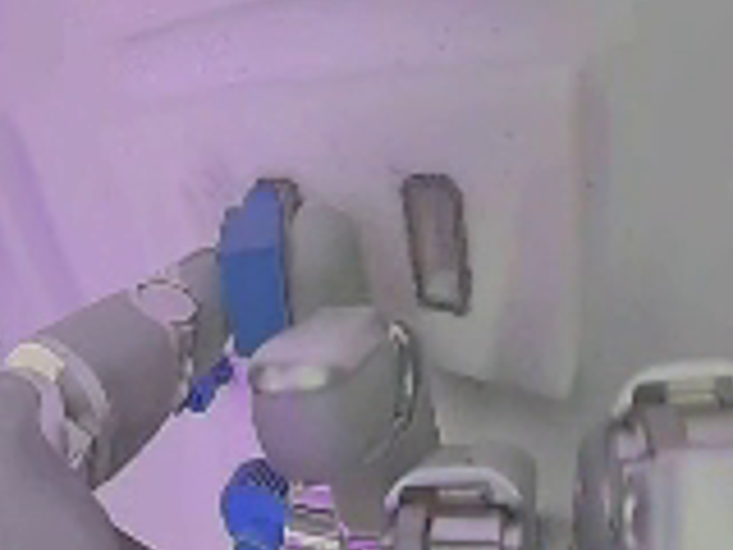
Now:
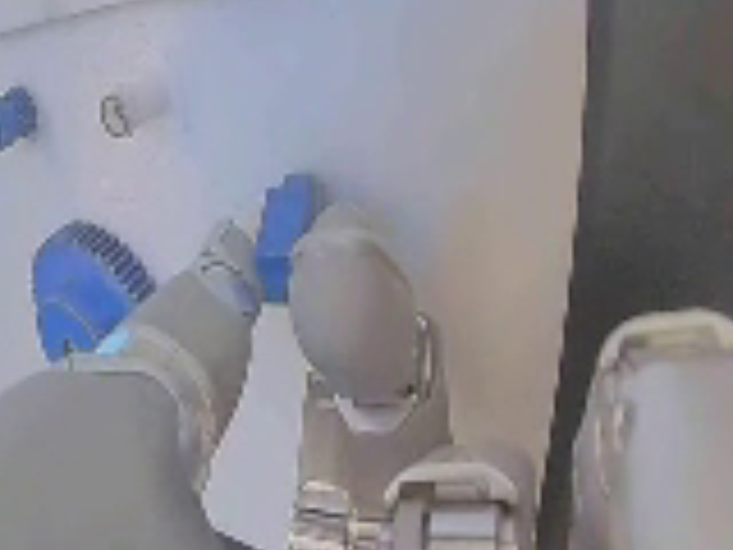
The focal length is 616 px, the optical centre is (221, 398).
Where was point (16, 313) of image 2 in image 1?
[194, 499]
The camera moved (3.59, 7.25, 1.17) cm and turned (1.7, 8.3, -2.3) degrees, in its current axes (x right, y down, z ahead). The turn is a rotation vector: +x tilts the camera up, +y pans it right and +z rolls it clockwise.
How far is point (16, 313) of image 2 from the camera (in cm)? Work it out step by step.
Match in image 1: (194, 499)
Lens distortion: too large to triangulate
Depth ≈ 25.8 cm
